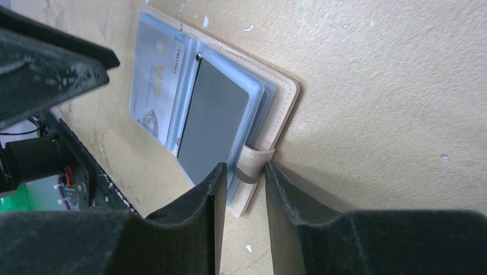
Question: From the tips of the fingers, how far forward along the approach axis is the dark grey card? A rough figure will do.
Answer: 35 mm

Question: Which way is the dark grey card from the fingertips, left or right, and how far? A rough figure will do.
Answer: 16 mm left

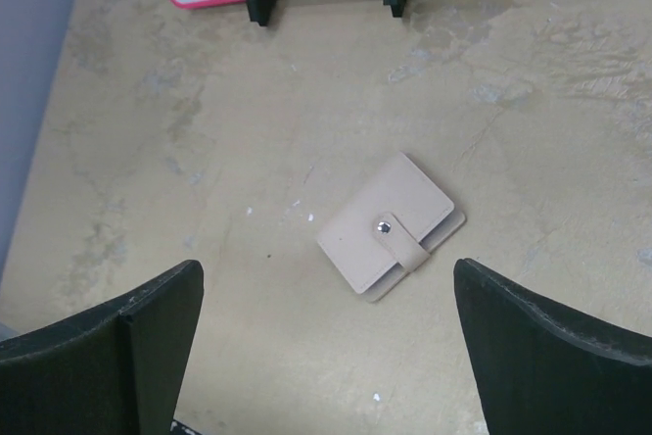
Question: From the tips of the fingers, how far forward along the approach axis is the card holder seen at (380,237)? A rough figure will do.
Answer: 126 mm

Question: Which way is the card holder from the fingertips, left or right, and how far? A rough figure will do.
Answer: 41 mm right

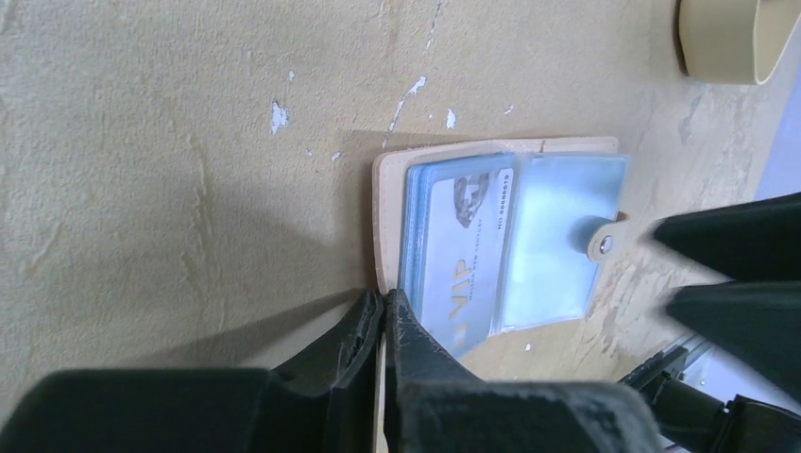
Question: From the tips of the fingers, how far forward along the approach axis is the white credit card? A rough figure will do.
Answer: 33 mm

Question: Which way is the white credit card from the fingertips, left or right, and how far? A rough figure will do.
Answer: 32 mm right

